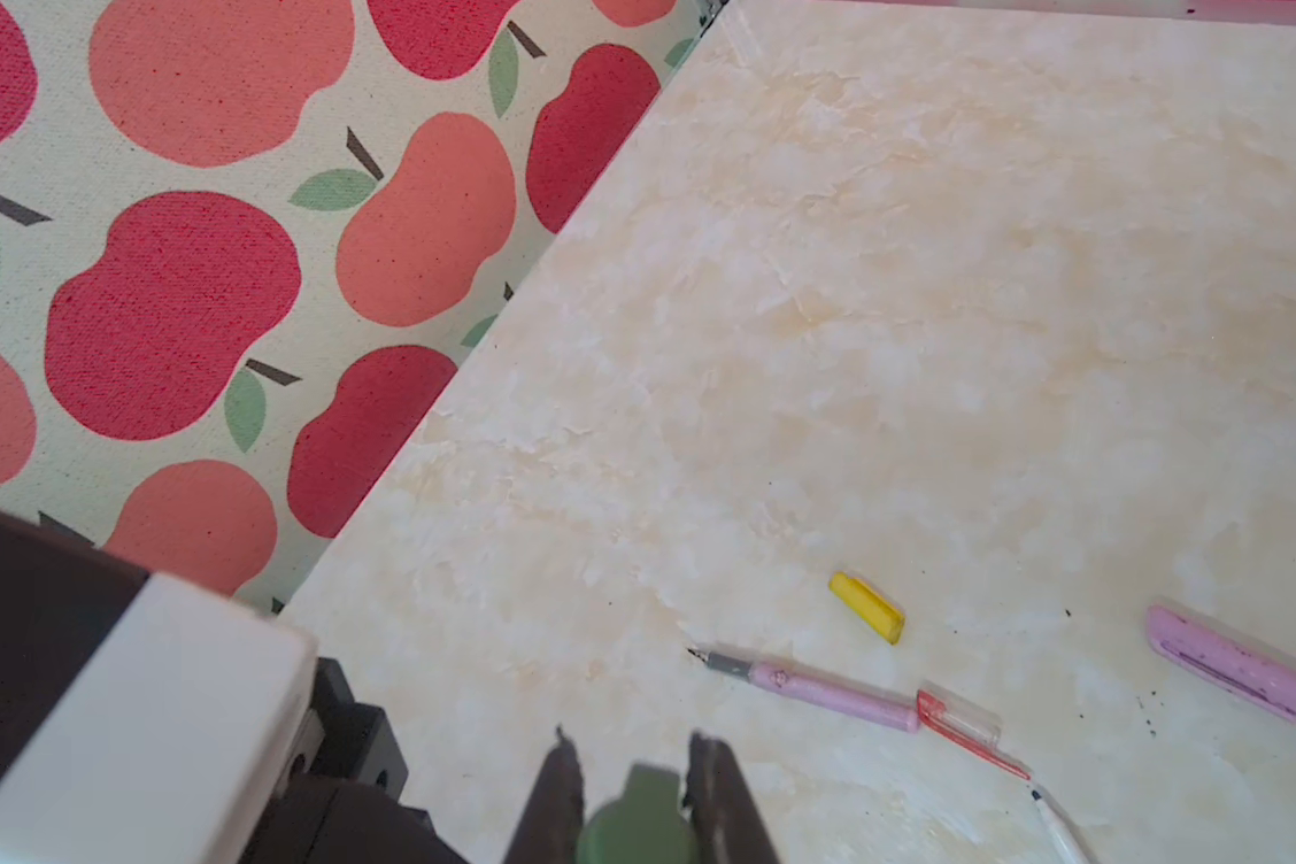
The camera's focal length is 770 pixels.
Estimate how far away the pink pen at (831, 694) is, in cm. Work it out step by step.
Real size ≈ 11.7 cm
Endpoints: (692, 654), (919, 720)
Size in the image = √((919 − 692)² + (720 − 654)²) = 236 px
Depth = focal length × real size / size in the image = 770 × 11.7 / 236 = 38.2 cm
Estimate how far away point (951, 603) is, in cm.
37.4
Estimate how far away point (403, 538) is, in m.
0.593
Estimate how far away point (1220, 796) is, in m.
0.292
